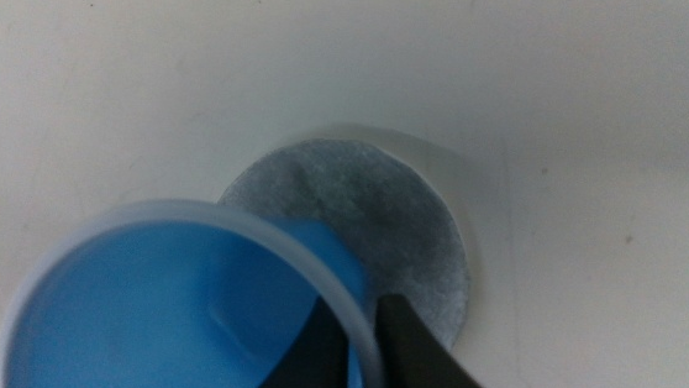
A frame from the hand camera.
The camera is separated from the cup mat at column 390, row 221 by 15.9 centimeters.
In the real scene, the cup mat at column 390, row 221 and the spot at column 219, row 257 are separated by 5.5 centimeters, point to point.
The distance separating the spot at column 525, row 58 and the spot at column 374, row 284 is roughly 7.8 centimeters.
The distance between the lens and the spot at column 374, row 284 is 15.9 centimeters.
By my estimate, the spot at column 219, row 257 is 17.1 centimeters from the camera.
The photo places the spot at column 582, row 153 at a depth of 15.9 centimeters.
